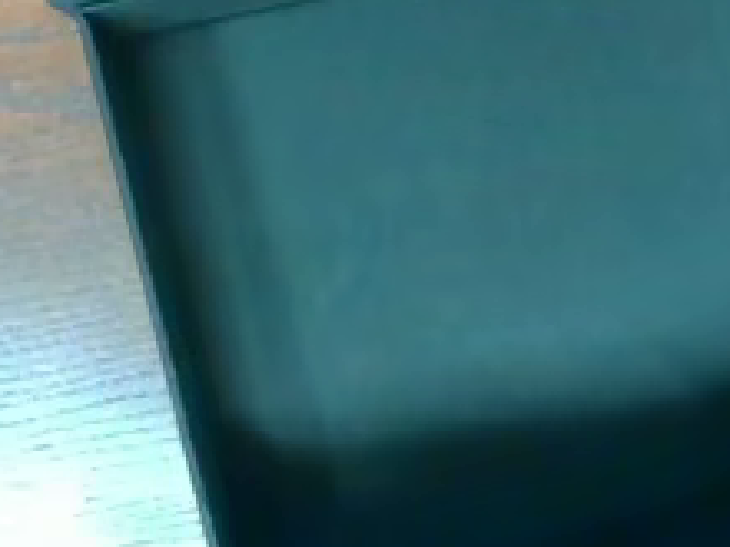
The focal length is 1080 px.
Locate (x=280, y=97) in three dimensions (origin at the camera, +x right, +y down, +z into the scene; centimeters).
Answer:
(-2.4, -5.0, 30.5)

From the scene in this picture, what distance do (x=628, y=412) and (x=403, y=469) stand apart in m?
0.071

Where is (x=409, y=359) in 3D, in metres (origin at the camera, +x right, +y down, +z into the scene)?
(0.013, 0.025, 0.321)

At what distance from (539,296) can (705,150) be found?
6.8 centimetres

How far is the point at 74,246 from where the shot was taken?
0.307m

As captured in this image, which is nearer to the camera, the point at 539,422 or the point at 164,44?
the point at 164,44

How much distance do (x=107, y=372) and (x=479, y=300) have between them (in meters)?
0.109

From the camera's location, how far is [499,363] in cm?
32.4

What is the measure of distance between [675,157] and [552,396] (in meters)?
0.081

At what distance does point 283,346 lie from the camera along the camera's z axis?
0.316 meters

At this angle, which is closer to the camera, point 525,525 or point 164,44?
point 164,44

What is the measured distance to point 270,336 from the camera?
12.40 inches

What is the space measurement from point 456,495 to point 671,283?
91mm

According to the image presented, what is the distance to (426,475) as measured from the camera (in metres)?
0.326

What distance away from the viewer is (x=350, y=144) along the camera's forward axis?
0.309 metres

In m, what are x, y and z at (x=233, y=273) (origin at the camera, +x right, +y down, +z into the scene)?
(-0.037, 0.000, 0.311)

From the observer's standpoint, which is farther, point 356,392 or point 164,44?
point 356,392

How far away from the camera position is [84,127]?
0.991 ft

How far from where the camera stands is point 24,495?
31.6cm

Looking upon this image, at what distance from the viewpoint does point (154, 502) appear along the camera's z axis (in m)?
0.321

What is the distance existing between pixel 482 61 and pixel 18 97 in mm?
131
